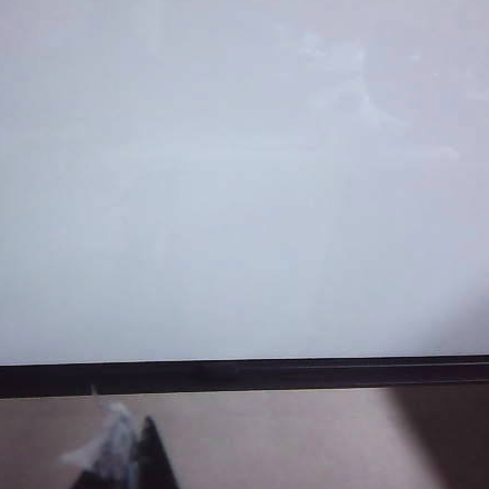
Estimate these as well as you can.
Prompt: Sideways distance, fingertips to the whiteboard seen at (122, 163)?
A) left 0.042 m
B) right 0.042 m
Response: A

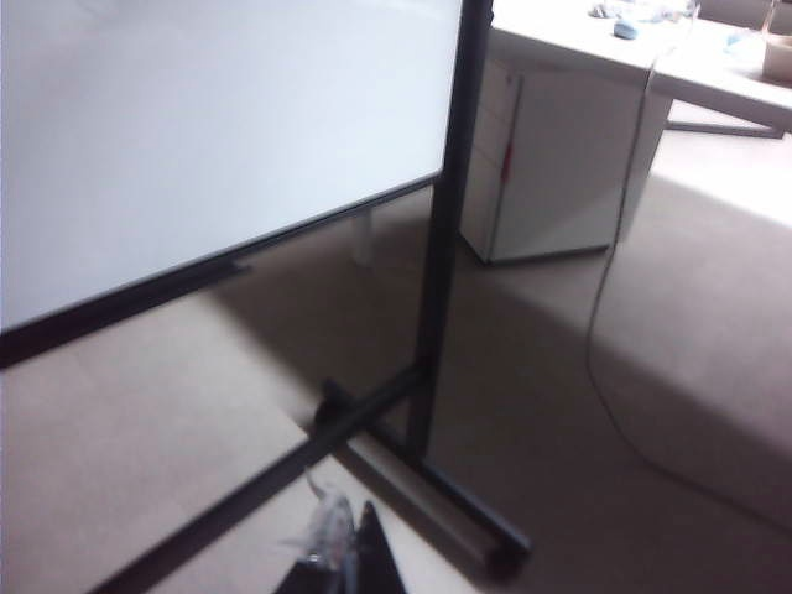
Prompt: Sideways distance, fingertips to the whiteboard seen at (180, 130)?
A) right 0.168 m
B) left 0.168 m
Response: B

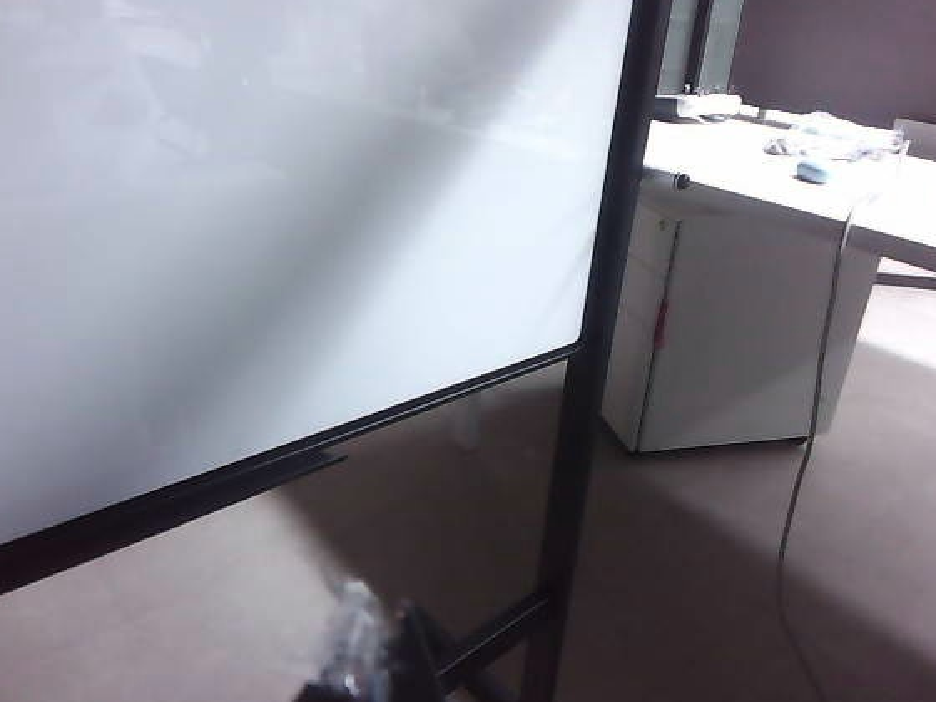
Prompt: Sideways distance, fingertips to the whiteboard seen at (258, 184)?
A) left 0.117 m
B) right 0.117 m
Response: A

